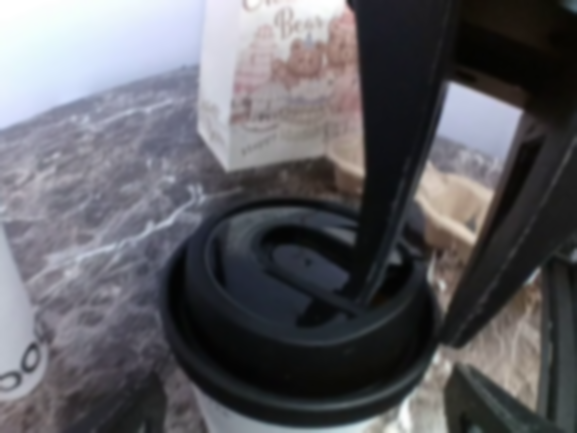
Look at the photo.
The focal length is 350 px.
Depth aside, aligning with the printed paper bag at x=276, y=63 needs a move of 0.025 meters to the left and 0.085 meters up.
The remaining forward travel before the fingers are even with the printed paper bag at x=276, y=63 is 0.286 meters.
